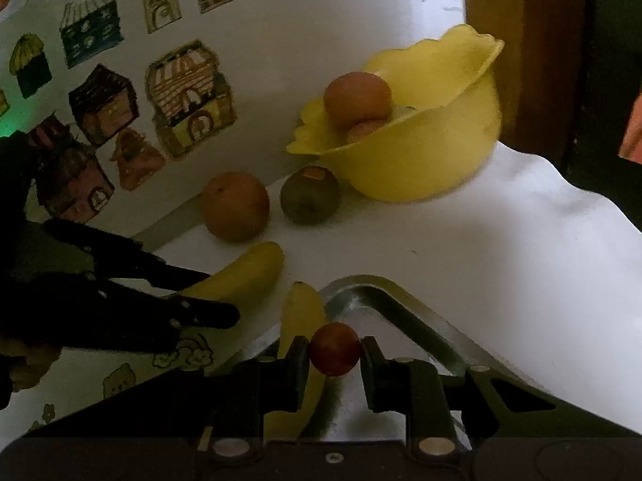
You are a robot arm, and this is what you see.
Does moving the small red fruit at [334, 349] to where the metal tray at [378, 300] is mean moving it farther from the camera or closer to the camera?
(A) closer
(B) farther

(B)

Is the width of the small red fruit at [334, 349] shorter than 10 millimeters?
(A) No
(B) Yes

(A)

